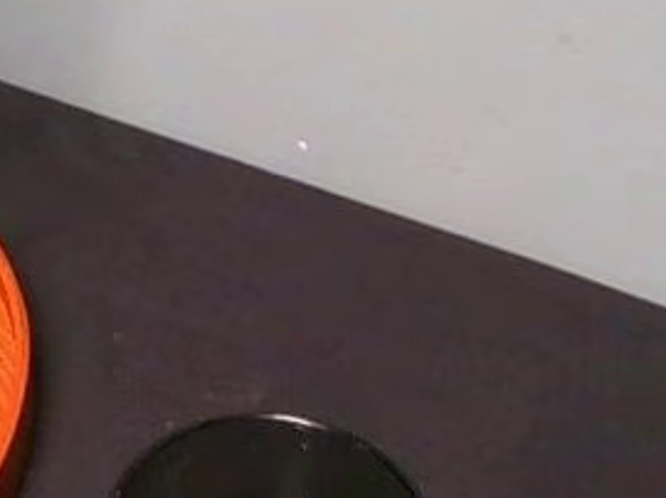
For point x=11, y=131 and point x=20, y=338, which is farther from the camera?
point x=11, y=131
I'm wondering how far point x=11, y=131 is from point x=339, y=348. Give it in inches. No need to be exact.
9 inches
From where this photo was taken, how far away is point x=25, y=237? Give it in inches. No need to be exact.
15 inches
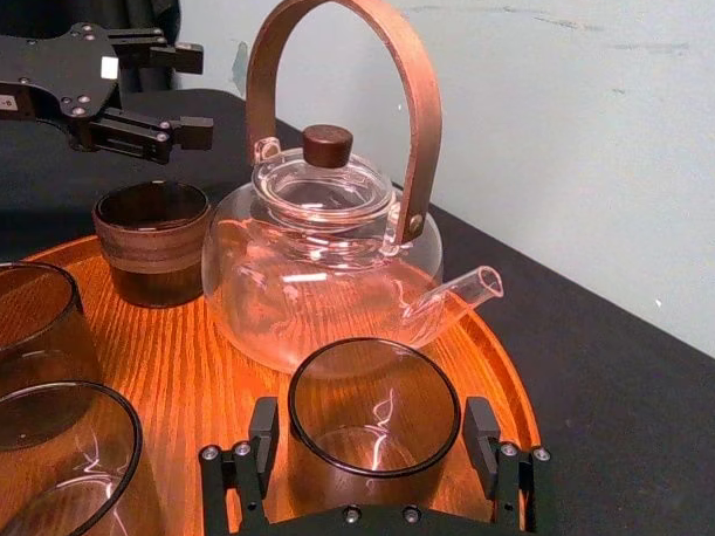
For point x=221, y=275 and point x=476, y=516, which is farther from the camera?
point x=221, y=275
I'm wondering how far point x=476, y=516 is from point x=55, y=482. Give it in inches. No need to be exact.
7 inches
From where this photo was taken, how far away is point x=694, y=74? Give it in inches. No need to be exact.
11 inches
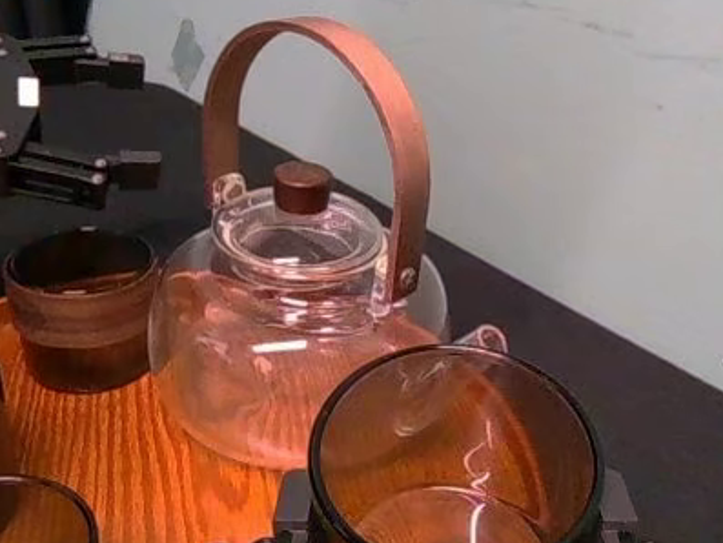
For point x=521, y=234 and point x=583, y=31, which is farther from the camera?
point x=521, y=234
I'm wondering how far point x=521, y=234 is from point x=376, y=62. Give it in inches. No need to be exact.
10 inches
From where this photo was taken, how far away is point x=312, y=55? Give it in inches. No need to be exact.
26 inches
